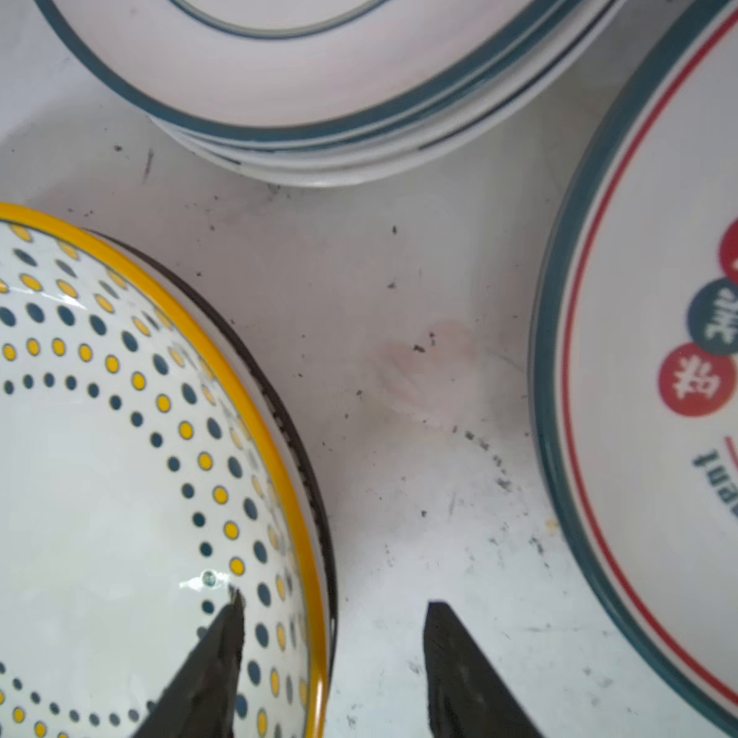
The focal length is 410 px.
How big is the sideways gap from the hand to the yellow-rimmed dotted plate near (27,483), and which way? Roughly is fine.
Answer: Approximately 5 inches left.
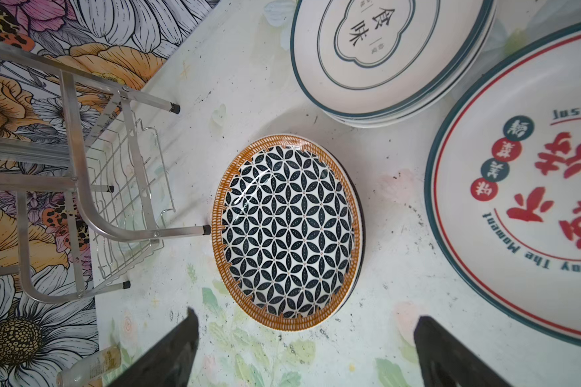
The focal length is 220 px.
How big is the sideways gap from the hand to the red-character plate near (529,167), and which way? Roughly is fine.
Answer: Approximately 7 inches right.
